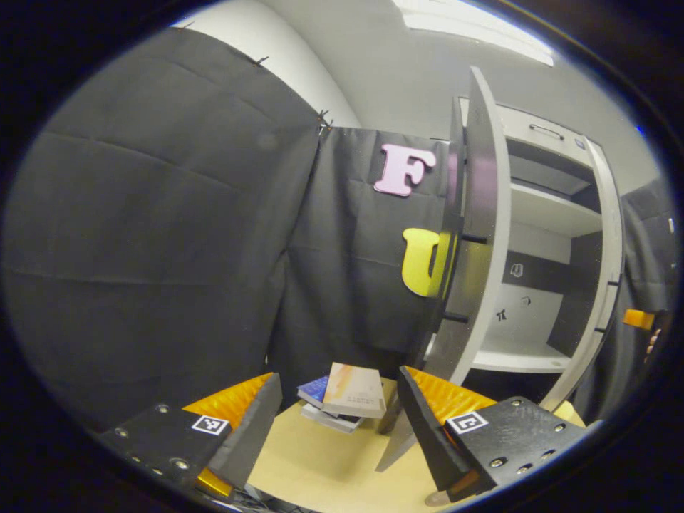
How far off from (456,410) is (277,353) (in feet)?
4.00

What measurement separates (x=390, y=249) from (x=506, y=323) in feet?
1.98

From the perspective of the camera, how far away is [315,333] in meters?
1.07

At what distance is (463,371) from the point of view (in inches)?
7.70

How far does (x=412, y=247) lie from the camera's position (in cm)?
95.4

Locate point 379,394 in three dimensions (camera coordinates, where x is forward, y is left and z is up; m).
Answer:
(0.631, -0.132, -0.526)

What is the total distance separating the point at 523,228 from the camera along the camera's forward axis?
614 millimetres

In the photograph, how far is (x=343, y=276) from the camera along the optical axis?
3.436 feet

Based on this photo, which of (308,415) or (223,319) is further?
(223,319)

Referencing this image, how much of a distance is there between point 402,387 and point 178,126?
2.907 ft

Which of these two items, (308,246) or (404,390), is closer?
(404,390)

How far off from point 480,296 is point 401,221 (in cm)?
81.7

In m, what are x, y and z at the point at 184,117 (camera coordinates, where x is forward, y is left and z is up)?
(0.479, 0.513, 0.532)

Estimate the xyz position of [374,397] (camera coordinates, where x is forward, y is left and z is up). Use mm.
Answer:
(605, -111, -522)

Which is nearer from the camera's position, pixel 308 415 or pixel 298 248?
pixel 308 415

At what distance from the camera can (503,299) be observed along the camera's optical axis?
0.62m

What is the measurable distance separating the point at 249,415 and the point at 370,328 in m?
0.97

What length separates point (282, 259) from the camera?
1.10m

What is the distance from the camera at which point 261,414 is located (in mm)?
93

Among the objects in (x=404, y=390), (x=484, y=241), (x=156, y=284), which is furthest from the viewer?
(x=156, y=284)

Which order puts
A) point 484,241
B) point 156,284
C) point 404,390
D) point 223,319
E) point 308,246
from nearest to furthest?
point 404,390 → point 484,241 → point 156,284 → point 223,319 → point 308,246

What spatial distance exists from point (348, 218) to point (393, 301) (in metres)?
0.48

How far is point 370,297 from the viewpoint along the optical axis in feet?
3.29
